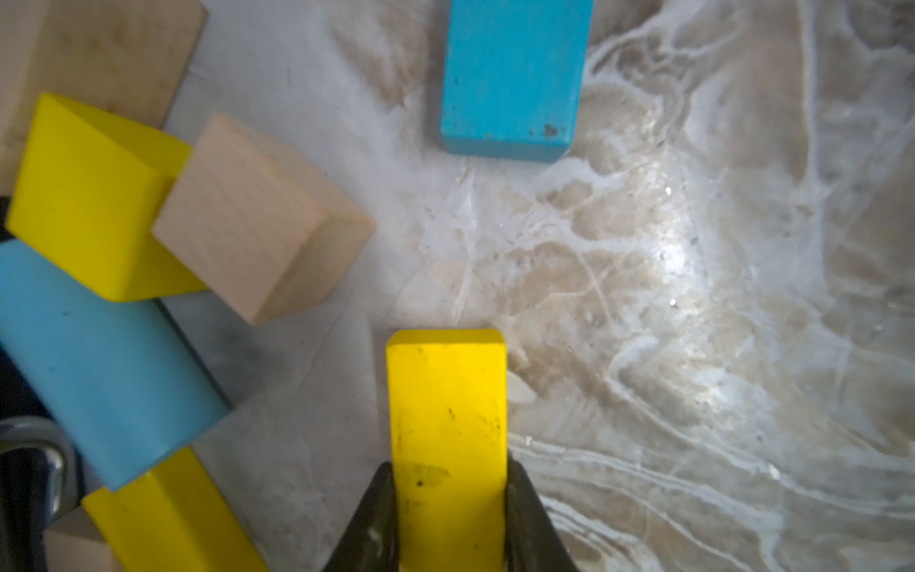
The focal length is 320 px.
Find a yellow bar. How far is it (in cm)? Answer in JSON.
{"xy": [446, 366], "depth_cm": 7.2}
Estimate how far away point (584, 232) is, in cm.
8.0
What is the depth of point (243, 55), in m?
0.08
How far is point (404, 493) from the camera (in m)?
0.07
